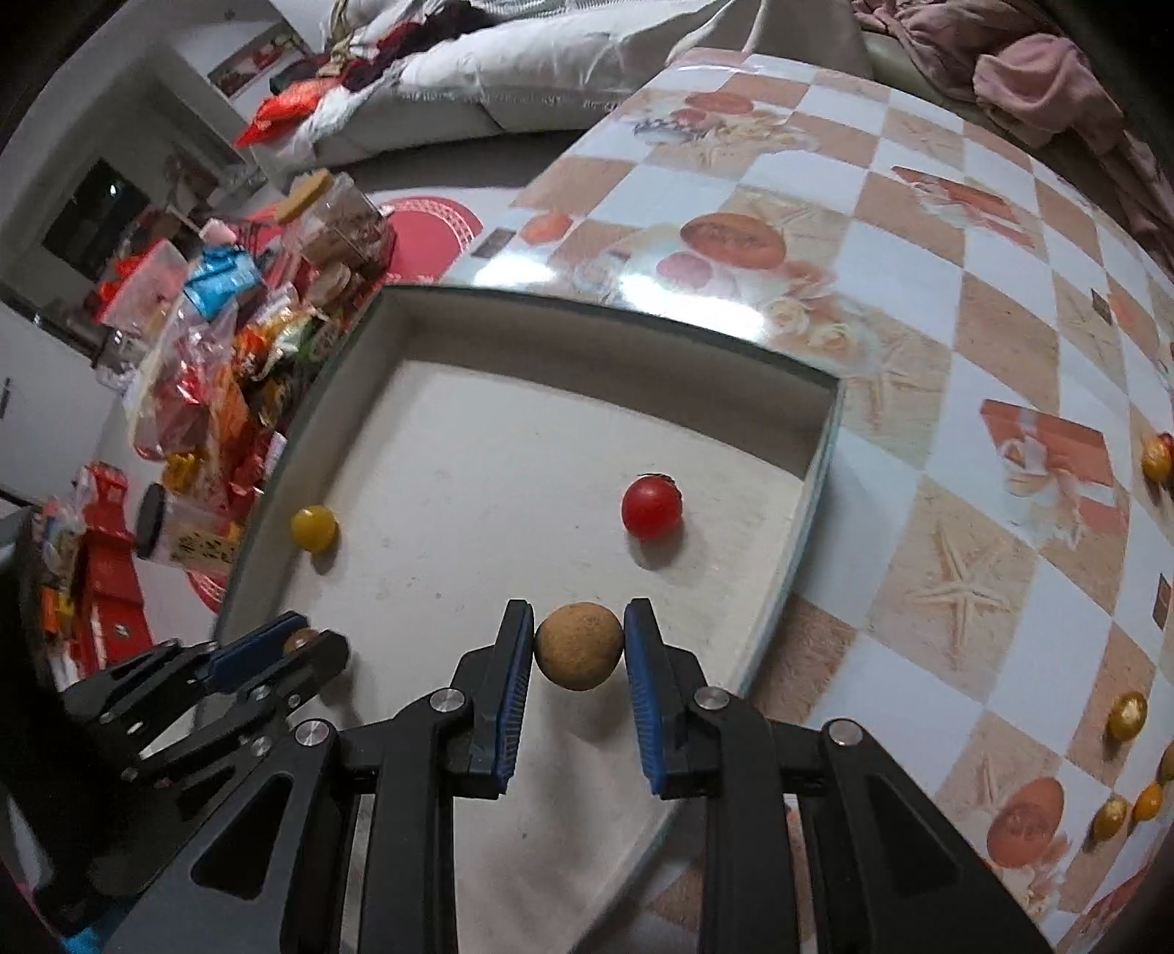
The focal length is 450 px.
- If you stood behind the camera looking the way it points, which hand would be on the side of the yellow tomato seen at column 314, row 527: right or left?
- Left
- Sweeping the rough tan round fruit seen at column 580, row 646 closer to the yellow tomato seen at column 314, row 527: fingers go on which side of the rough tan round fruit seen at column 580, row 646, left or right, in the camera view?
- Right
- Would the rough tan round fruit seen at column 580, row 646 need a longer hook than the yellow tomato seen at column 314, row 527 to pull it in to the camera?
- No
